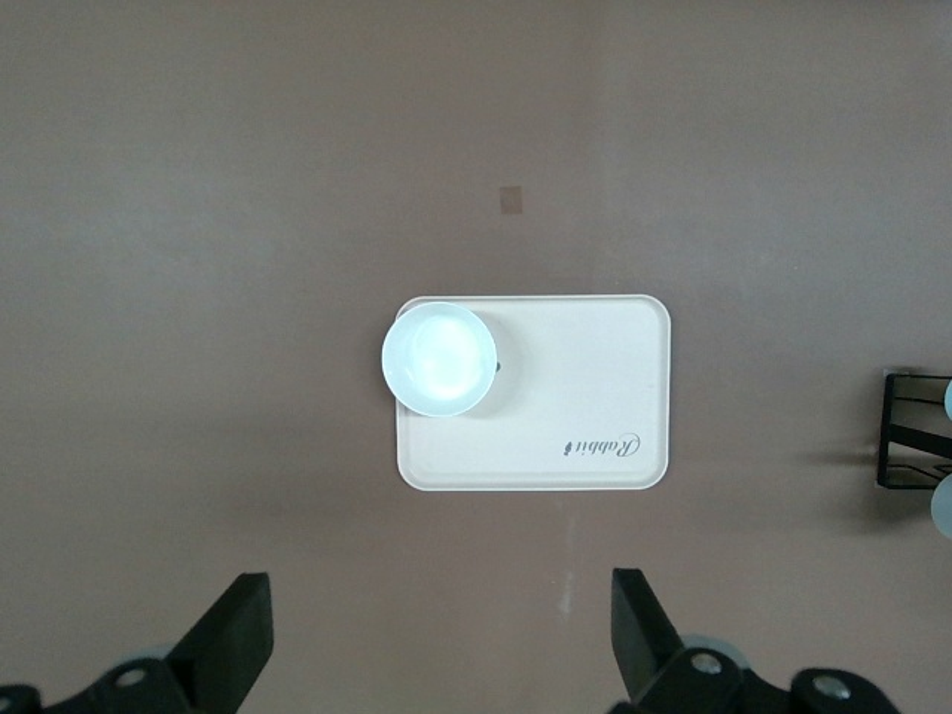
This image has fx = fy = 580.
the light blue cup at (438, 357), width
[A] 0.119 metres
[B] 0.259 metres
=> A
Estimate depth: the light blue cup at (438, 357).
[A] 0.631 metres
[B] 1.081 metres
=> A
